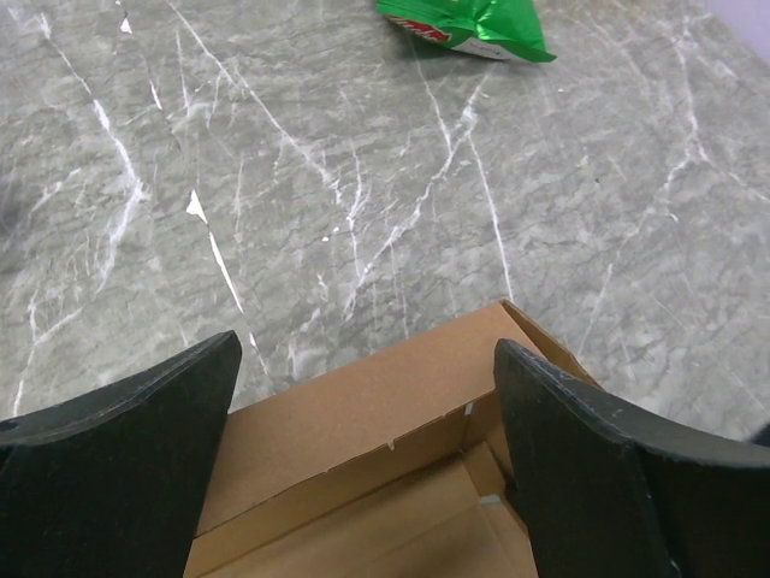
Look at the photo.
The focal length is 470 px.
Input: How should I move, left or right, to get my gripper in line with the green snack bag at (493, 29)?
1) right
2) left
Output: 1
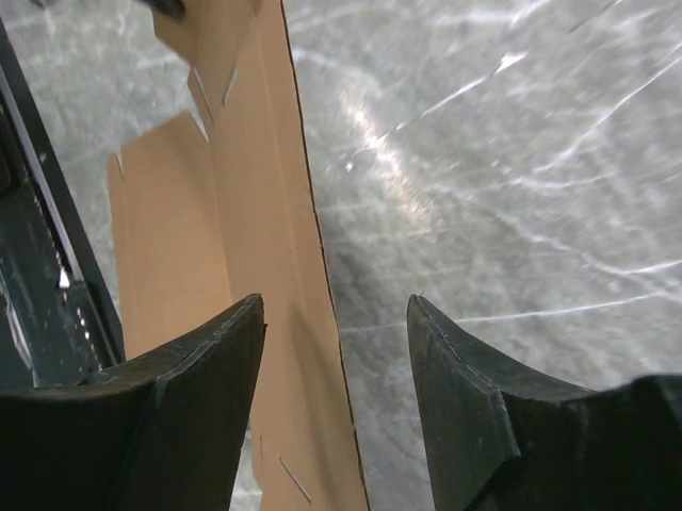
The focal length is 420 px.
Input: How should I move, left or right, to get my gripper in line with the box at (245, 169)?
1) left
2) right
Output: 1
